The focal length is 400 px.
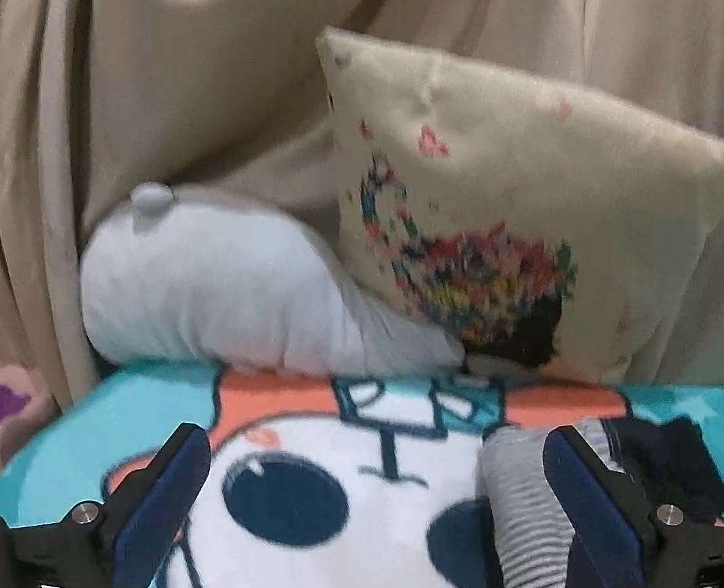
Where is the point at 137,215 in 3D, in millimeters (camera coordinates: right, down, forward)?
(-234, -82, 367)

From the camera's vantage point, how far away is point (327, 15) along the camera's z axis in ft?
1.137

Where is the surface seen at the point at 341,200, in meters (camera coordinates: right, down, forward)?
(-0.019, -0.085, 0.362)

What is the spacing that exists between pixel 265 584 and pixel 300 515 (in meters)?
0.062

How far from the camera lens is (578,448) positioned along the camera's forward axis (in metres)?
0.086

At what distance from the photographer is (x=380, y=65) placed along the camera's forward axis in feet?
0.888

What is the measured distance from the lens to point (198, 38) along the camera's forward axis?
11.95 inches

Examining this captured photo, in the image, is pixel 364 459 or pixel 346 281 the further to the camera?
pixel 346 281

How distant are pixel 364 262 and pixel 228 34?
0.862 ft

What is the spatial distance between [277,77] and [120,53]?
18.0 centimetres

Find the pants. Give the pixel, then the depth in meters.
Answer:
(541,533), 0.171 meters

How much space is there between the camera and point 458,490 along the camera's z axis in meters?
0.260

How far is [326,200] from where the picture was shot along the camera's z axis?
0.406 m

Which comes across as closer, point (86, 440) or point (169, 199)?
point (86, 440)

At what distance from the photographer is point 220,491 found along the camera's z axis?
262mm

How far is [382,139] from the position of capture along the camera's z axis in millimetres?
286

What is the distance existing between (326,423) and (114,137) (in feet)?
1.236

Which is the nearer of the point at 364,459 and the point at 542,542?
the point at 542,542
